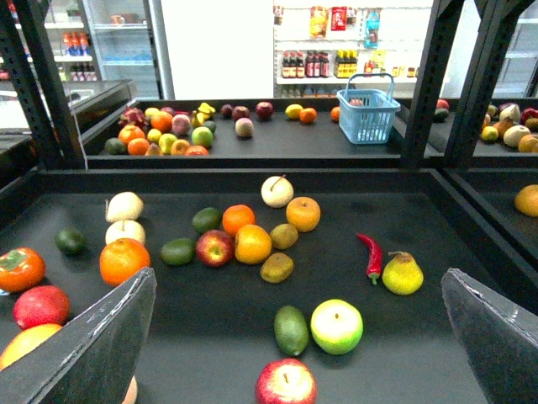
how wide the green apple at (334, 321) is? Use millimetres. 83 mm or so.
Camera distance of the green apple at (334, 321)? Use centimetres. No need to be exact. Around 53 cm.
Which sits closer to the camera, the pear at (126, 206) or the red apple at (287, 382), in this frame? Pretty sure it's the red apple.
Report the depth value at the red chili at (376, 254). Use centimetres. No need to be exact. I'd say 73 cm.
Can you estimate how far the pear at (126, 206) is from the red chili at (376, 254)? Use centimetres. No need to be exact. Best guess: 61 cm.
